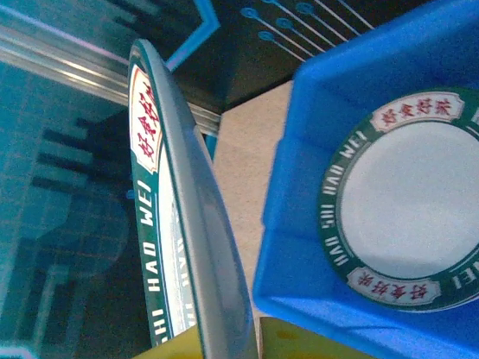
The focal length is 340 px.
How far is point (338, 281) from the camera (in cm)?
34.7
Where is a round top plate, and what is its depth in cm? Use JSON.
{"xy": [421, 193], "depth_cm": 28.1}
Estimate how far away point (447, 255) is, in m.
0.251
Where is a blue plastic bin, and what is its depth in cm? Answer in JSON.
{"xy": [459, 353], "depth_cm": 23.5}
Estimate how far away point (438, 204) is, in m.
0.267
